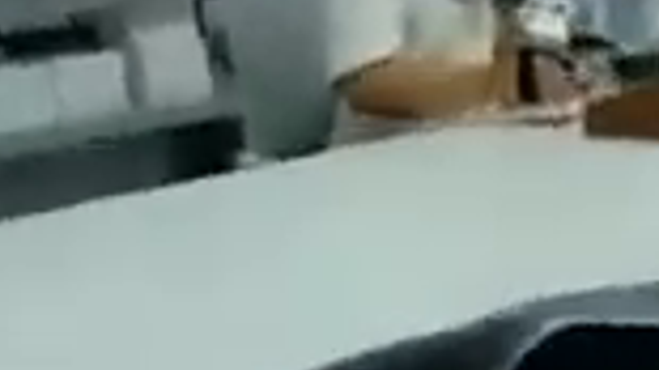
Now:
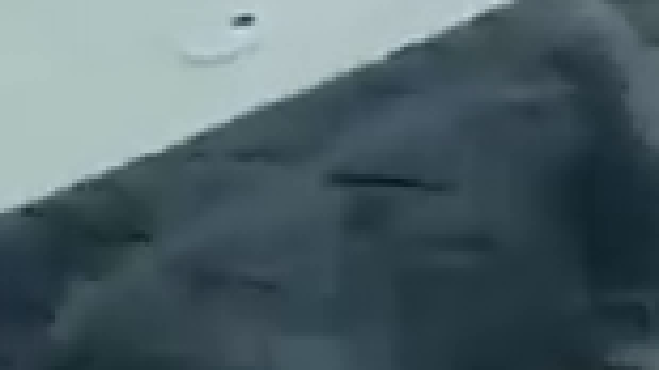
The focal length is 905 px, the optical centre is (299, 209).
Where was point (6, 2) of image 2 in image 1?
out of view
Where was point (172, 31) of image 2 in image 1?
out of view
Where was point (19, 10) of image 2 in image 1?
out of view
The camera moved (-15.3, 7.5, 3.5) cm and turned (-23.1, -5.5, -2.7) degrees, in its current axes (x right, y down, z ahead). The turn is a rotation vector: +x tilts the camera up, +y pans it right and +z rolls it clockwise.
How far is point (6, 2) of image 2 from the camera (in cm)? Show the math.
Match in image 1: out of view, so can't triangulate
Depth ≈ 42.6 cm
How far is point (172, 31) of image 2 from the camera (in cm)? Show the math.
Match in image 1: out of view, so can't triangulate
Depth ≈ 37.7 cm
